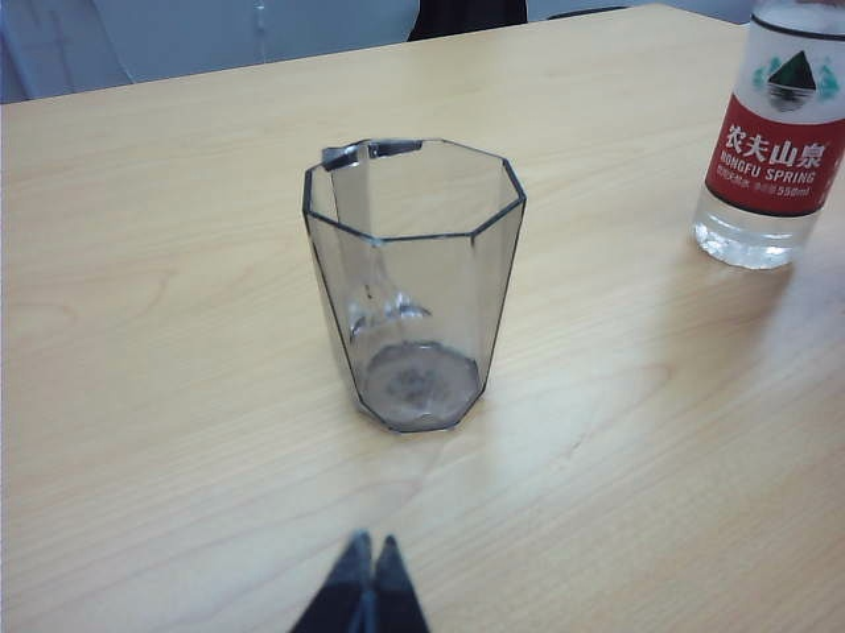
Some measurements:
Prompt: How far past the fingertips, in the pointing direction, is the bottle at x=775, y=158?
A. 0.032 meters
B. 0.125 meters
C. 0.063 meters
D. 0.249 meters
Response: D

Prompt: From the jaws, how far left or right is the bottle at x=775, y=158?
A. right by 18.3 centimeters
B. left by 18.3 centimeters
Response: A

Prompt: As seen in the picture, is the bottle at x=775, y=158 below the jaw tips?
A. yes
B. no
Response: B

